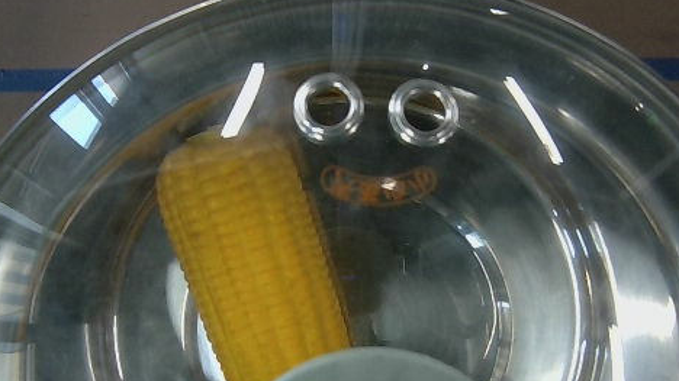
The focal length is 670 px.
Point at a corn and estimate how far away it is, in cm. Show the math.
Location: (234, 202)
Edge pixels: (189, 283), (323, 235)
Apparent span = √((323 − 189)² + (283 − 235)²) = 142 px
Real span ≈ 4.8 cm
Distance = focal length × real span ÷ apparent span = 670 × 4.8 ÷ 142 = 22.6 cm
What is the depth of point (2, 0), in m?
0.292
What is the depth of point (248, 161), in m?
0.213
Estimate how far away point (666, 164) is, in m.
0.185
